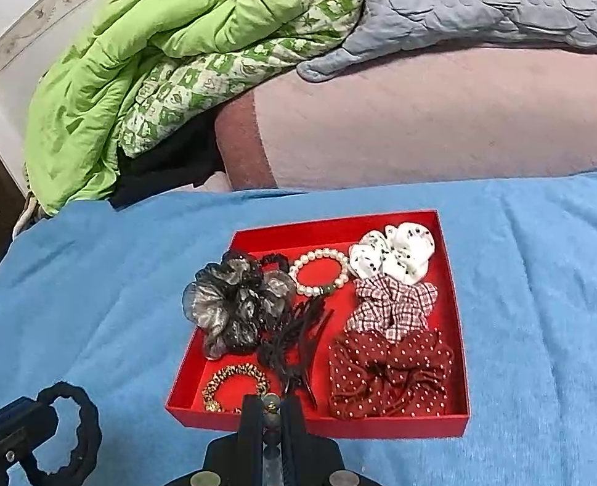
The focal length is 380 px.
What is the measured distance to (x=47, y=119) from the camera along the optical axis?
2.104 ft

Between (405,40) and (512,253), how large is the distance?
1.034ft

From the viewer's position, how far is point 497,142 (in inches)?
18.96

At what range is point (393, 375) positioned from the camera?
0.260 m

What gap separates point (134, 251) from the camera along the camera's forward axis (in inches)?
21.37

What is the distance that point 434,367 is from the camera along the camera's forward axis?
251mm

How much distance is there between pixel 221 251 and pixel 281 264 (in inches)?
4.34

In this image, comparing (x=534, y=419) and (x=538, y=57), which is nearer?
(x=534, y=419)

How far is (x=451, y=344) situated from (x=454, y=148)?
327mm

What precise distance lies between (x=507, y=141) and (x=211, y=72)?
17.72 inches

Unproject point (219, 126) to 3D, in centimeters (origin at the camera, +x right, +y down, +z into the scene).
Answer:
(-13.0, -20.1, 61.3)

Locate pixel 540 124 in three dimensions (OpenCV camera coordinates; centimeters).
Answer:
(34.8, -18.4, 44.8)

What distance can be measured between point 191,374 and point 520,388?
0.927ft

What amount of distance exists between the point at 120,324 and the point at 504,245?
0.455m

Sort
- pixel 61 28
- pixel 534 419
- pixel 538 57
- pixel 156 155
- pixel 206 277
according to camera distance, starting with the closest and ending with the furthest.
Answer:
pixel 534 419
pixel 206 277
pixel 538 57
pixel 156 155
pixel 61 28

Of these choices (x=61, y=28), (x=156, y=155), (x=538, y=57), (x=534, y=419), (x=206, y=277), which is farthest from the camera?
(x=61, y=28)

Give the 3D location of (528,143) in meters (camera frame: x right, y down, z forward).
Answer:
(0.333, -0.157, 0.467)

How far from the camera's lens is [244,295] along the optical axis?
337 millimetres

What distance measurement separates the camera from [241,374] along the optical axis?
12.66 inches

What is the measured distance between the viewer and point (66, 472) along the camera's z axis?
0.391 feet

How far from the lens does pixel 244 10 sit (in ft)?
1.557

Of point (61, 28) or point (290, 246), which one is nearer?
point (290, 246)
